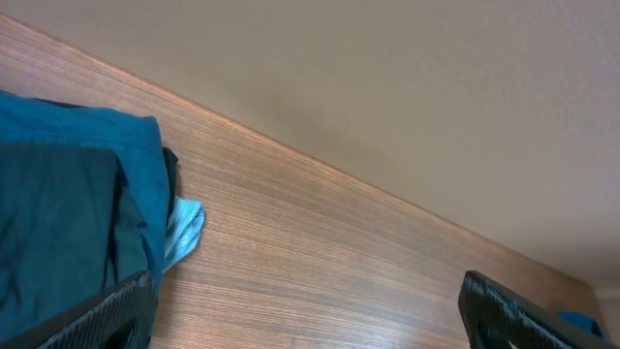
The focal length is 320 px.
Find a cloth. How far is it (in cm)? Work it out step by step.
Pixel: (186, 221)
Opposite edges: (176, 262), (191, 200)
Span in the image = √((191 − 176)² + (262 − 200)²) = 64 px
Physical span ≈ 7.3 cm
Distance = focal length × physical span ÷ span in the image = 320 × 7.3 ÷ 64 = 36.5 cm
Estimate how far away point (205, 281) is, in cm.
38.4
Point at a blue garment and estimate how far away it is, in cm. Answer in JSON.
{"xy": [37, 121], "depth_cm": 27.3}
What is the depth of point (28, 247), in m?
0.228
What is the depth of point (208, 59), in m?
0.393
